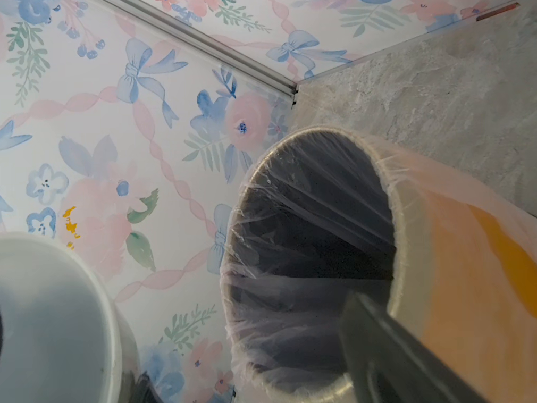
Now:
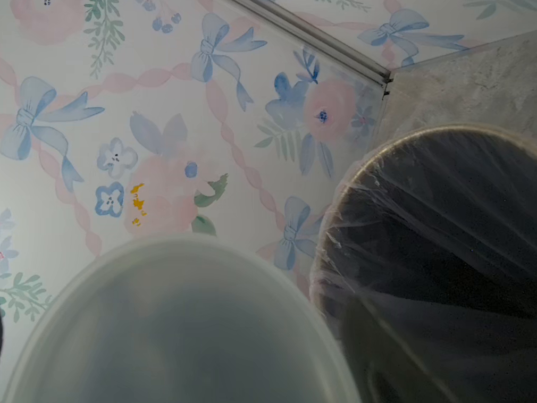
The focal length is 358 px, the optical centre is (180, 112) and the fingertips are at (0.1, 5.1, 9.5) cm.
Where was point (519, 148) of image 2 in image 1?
[351, 141]
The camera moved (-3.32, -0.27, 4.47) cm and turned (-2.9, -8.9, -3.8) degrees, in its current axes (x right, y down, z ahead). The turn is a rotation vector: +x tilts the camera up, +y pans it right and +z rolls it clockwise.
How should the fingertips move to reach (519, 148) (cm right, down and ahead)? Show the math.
Same point in image 1: (351, 141)
Lens distortion: small
Without the rotation = (351, 141) rotated by (2.9, 8.9, 3.8) degrees = (423, 139)
Disparity in x = 423 - 519 = -96 px
Pixels from centre = 423 - 180 = 243 px
Depth = (focal length * move right - pixels from centre * move ahead) / disparity = (358 * (-3.32) - 243 * 4.47) / (-96) = (-1188.56 - 1086.21) / (-96) = -2274.77 / (-96) = 23.7 cm
Right of the camera ≈ 22.6 cm
Down from the camera ≈ 2.3 cm
From the fingertips = (right, down, depth) - fingertips = (22.6, 2.3, 23.7) - (0.1, 5.1, 9.5) = (22.5, -2.8, 14.2) cm
Between the fingers? no
